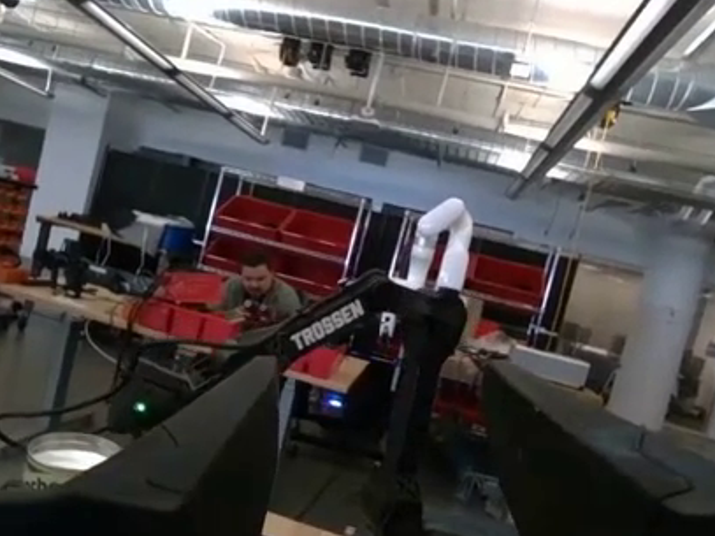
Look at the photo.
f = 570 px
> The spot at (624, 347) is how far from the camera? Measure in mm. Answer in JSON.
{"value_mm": 4515}
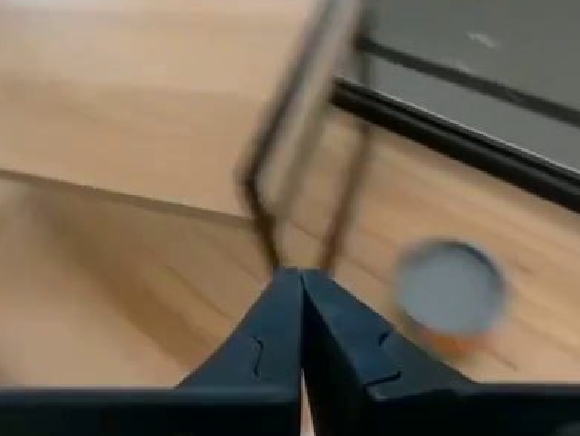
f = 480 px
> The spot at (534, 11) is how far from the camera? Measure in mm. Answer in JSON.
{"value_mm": 1813}
